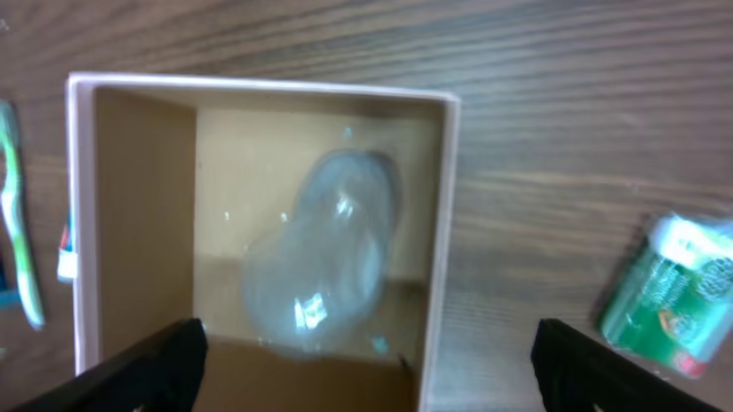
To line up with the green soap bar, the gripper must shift right.
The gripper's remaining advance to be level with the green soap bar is 10 centimeters.
